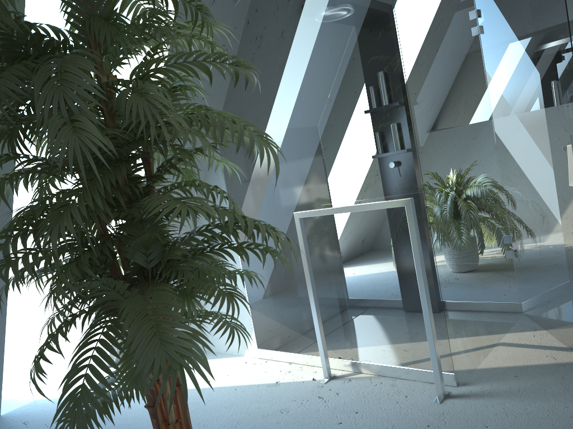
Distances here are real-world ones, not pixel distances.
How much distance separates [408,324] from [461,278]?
102 centimetres

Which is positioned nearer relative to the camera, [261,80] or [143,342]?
[143,342]

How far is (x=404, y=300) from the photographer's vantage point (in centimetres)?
227

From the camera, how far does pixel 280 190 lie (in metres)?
2.64

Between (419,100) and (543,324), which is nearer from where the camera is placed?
(543,324)

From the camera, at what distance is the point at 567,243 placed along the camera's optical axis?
216 cm

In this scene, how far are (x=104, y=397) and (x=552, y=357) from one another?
2.01m

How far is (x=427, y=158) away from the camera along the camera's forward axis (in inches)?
124

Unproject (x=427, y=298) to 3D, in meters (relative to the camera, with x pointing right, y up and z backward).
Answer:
(0.58, -0.35, -2.05)

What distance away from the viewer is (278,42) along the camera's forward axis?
97.3 inches

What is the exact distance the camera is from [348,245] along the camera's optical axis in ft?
7.93

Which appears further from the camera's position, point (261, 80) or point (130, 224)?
point (261, 80)

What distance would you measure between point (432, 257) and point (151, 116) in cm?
147

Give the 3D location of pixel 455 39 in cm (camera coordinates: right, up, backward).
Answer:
(99, 102, -290)

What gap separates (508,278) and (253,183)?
161cm

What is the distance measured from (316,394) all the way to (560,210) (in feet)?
4.54

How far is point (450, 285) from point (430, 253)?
1.16m

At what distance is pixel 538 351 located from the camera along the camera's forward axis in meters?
2.38

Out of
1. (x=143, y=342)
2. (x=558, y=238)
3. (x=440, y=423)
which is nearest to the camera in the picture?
(x=143, y=342)

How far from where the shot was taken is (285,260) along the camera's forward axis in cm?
140

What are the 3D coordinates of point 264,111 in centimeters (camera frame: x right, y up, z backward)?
(-12, 54, -261)

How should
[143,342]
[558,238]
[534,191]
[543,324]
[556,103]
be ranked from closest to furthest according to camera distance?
1. [143,342]
2. [556,103]
3. [558,238]
4. [534,191]
5. [543,324]

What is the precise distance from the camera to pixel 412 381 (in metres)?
2.31
